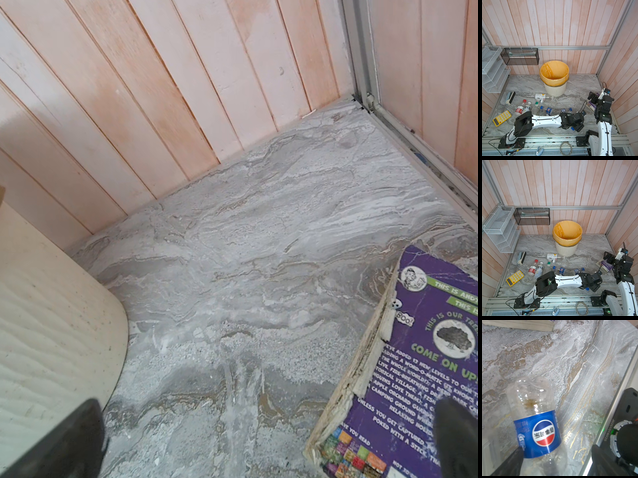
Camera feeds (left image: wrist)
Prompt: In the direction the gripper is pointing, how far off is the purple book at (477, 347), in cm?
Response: 12.6 centimetres.

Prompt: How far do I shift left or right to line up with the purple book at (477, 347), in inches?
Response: 6.5 inches right.

